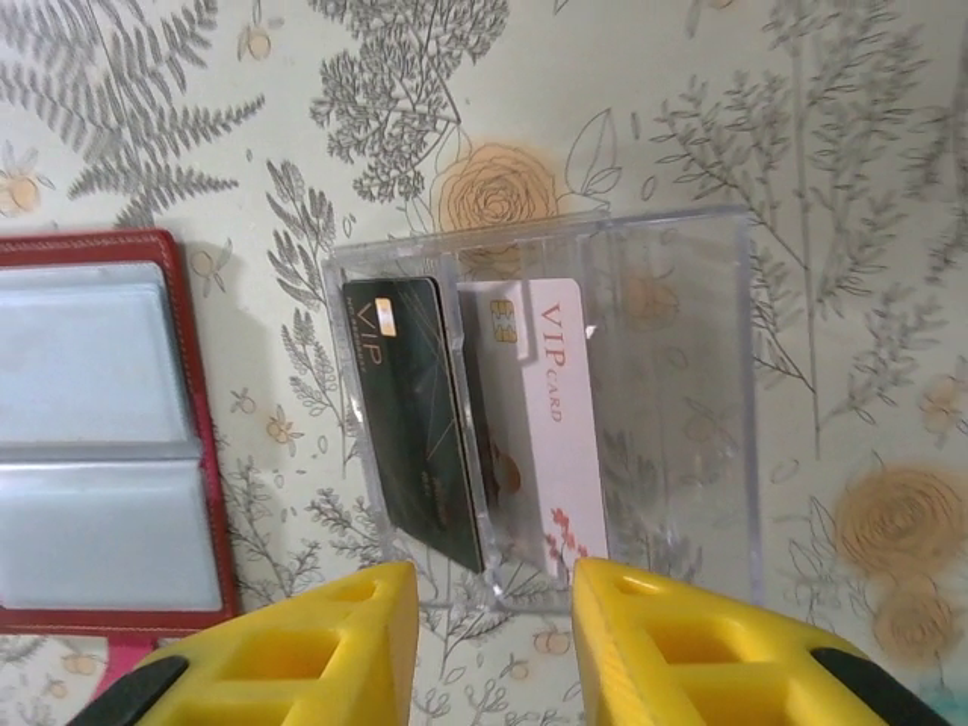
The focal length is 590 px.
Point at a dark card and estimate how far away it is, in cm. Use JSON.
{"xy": [412, 416], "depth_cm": 17.4}
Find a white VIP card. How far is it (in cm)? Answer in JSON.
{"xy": [542, 409], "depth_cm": 15.6}
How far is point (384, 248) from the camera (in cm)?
18.8
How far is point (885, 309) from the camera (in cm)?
18.4
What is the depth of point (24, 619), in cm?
24.0
